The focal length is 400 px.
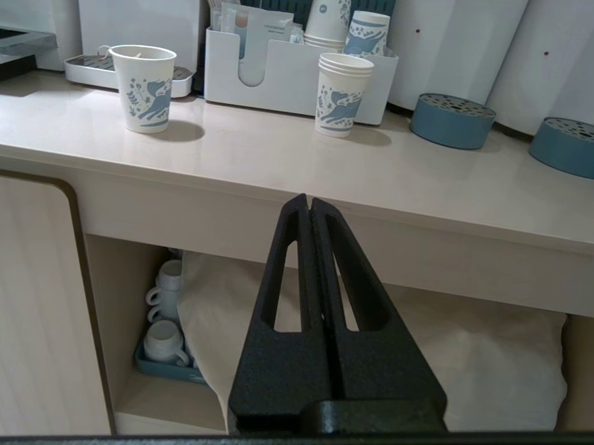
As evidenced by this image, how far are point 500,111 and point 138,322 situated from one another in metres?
0.762

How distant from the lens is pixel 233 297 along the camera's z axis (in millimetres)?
724

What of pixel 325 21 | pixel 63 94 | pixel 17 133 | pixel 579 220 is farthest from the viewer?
pixel 325 21

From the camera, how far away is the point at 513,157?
63.7cm

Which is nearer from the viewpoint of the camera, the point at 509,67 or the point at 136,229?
the point at 136,229

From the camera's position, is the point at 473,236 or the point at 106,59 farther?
the point at 106,59

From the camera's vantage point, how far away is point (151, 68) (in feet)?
1.467

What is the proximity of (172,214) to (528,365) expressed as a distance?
0.663 meters

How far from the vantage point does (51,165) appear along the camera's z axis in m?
0.428

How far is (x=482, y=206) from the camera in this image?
47.3 centimetres

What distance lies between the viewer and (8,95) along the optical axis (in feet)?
1.741

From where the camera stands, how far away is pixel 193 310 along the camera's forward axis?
0.716 meters

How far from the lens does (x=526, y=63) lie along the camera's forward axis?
0.679m

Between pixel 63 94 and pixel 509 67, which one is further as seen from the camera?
pixel 509 67

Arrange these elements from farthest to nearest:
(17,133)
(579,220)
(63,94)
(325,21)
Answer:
(325,21) > (63,94) > (579,220) > (17,133)

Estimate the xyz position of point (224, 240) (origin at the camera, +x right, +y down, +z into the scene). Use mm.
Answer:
(-85, 20, 469)

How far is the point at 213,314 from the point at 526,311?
22.45 inches

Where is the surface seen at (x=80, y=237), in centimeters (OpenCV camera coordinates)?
(-26.2, 1.8, 47.2)

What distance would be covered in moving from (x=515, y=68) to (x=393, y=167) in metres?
0.349

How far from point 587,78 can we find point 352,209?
0.486 metres

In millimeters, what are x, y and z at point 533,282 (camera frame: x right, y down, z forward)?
(273, 70, 480)

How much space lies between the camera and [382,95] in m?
0.627

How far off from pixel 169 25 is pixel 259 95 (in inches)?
7.44
